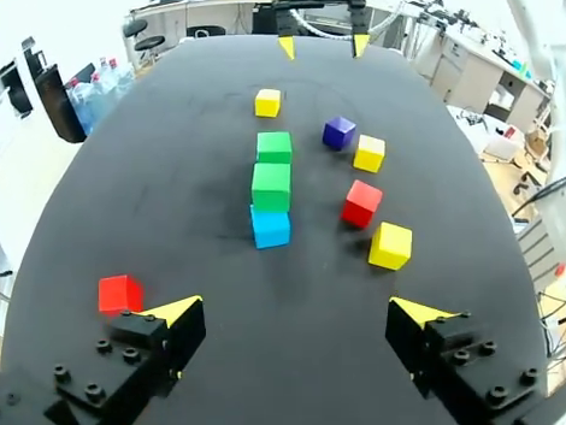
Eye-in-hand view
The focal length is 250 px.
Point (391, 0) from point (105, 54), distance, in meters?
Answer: About 2.963 meters, straight-line.
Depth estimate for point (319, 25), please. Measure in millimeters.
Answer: Point (319, 25) sits about 2061 millimeters away.
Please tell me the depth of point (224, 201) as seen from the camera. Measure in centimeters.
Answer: About 26.4 centimeters from the camera.
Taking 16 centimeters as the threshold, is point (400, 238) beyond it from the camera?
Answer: yes
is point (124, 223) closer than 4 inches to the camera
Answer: no
